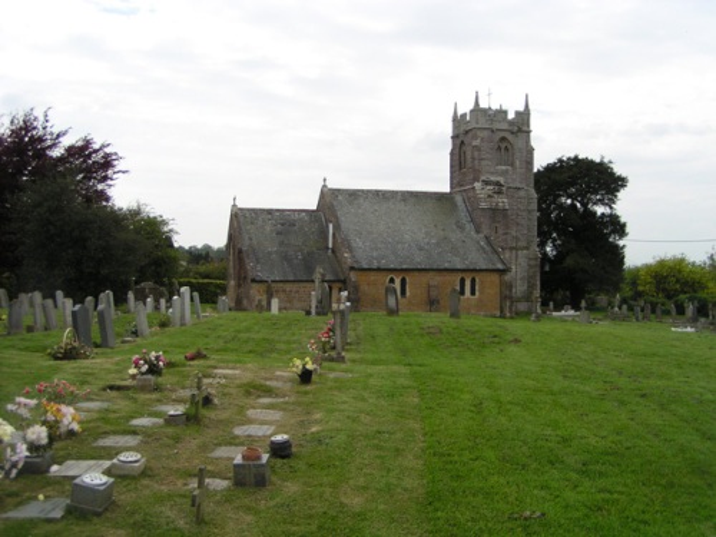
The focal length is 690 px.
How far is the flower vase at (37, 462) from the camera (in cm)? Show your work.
Edges: (21, 466), (53, 462)
Physical size ≈ 34.8 cm
Size in pixels = √((53 - 21)² + (466 - 462)²) = 32 px
Distance from the camera = focal length × physical size / size in pixels = 690 × 34.8 / 32 = 750.4 cm
